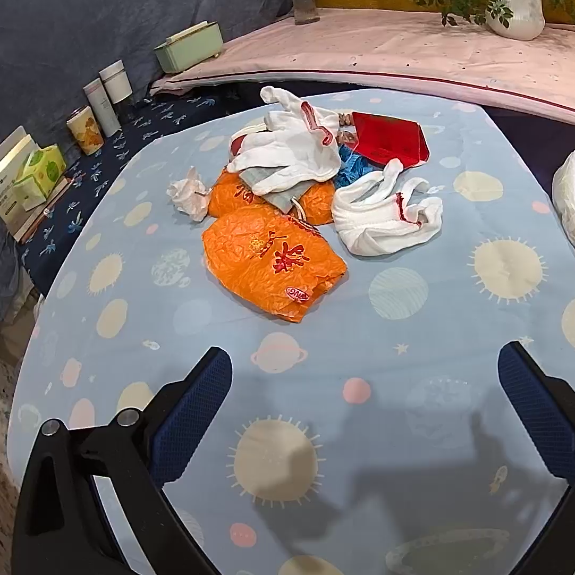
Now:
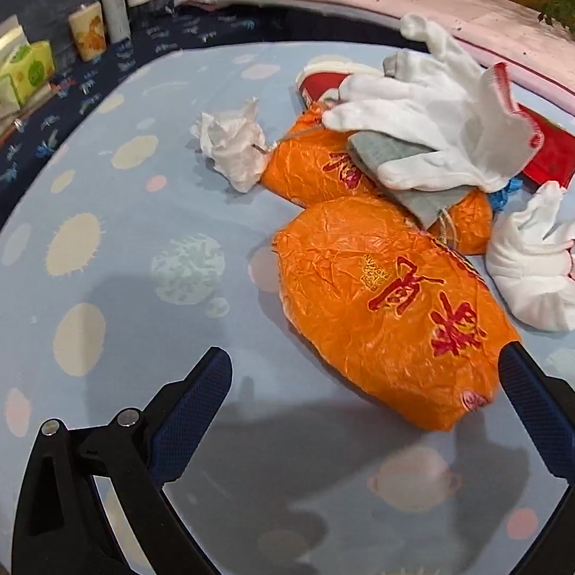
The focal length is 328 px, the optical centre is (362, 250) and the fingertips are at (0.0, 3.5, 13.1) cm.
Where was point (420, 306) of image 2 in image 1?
[271, 251]
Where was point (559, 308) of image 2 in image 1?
[368, 238]
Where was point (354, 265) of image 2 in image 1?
[245, 240]
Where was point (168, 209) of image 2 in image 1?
[158, 240]
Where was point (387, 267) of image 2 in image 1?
[263, 238]
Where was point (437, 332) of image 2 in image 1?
[276, 260]
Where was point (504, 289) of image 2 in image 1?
[343, 237]
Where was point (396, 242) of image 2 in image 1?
[268, 224]
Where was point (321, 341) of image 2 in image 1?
[225, 280]
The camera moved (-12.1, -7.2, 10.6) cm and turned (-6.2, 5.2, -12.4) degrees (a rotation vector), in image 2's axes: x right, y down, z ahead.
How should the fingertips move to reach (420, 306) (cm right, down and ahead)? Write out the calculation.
Same point in image 1: (271, 251)
Lens distortion: small
Without the rotation = (271, 251) rotated by (6.2, -5.2, 12.4) degrees = (243, 191)
Disparity in x = 243 - 420 = -177 px
Pixels from centre = 243 - 362 = -119 px
Depth = (focal length × move right - pixels from centre × move ahead) / disparity = (328 × (-12.1) - (-119) × 10.6) / (-177) = (-3968.8 - (-1261.4)) / (-177) = -2707.4 / (-177) = 15.3 cm
Right of the camera = (x - centre x) × depth / focal length = (420 - 362) × 15.3 / 328 = 2.7 cm
Down from the camera = (y - centre y) × depth / focal length = (306 - 250) × 15.3 / 328 = 2.6 cm
Offset = (right, down, depth) - fingertips = (2.7, 2.6, 15.3) - (0.0, 3.5, 13.1) = (2.7, -0.9, 2.2) cm
Between the fingers? no
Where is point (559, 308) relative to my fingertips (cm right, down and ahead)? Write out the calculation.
Same point in image 1: (368, 238)
Lens distortion: too large to triangulate
Depth ≈ 15.8 cm
Right of the camera ≈ 11.1 cm
Down from the camera ≈ 3.2 cm
Offset = (right, down, depth) - fingertips = (11.1, 3.2, 15.8) - (0.0, 3.5, 13.1) = (11.1, -0.3, 2.7) cm
Between the fingers? no
